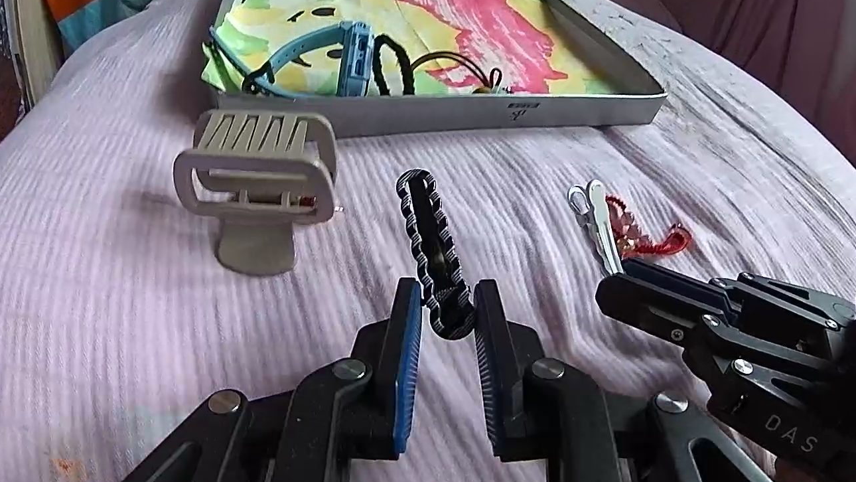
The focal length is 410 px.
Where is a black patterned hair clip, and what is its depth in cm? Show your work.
Location: (431, 250)
Opposite edges: (417, 168), (456, 340)
Span in the image = sqrt((456 - 417)^2 + (340 - 168)^2) = 176 px
Real span: about 5.7 cm
Depth = focal length * real span / span in the image = 410 * 5.7 / 176 = 13.3 cm
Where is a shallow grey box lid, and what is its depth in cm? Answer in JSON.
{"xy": [518, 111], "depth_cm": 25.7}
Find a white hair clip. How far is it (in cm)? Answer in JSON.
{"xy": [593, 214], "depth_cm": 20.9}
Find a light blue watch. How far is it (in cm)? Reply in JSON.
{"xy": [356, 60], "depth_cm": 21.3}
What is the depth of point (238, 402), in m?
0.065
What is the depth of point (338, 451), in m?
0.058
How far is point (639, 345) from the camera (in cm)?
16.4
